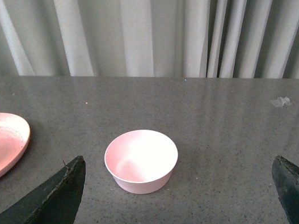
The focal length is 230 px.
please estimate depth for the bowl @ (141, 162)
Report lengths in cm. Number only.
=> 41.0
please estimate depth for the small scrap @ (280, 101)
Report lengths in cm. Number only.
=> 58.2
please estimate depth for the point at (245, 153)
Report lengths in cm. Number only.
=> 42.3
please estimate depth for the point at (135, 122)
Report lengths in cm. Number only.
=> 52.0
